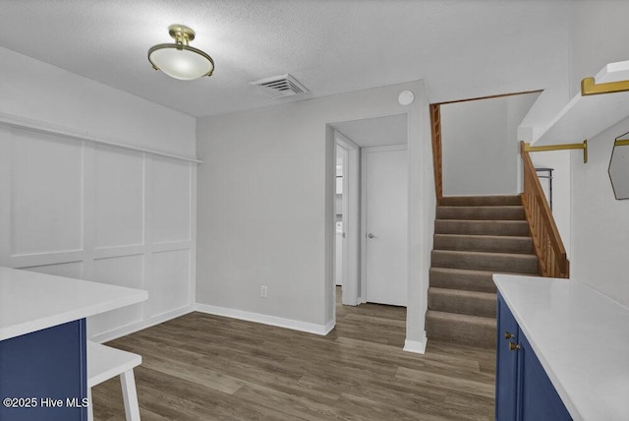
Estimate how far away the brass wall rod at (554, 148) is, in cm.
153.0
